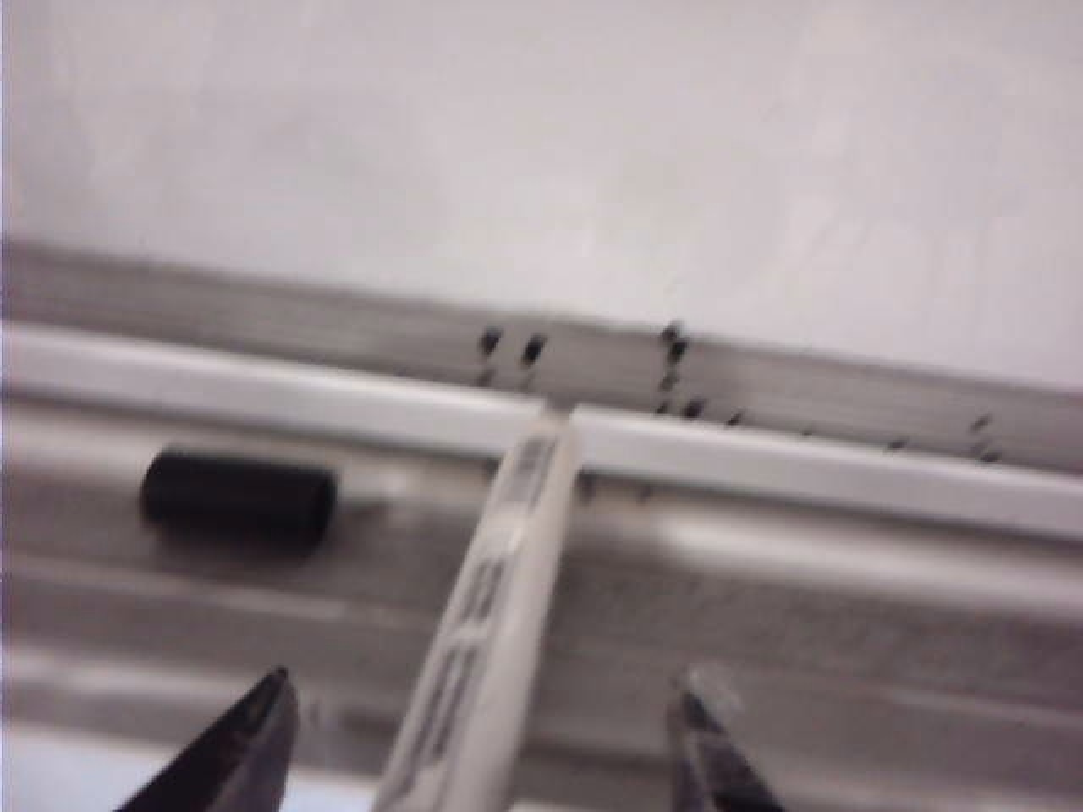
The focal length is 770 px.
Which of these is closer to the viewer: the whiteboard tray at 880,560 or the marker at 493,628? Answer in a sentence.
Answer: Out of the whiteboard tray at 880,560 and the marker at 493,628, closest to the camera is the marker.
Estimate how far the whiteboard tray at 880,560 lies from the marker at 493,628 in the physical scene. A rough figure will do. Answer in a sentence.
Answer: The distance separating the marker at 493,628 and the whiteboard tray at 880,560 is roughly 0.09 m.
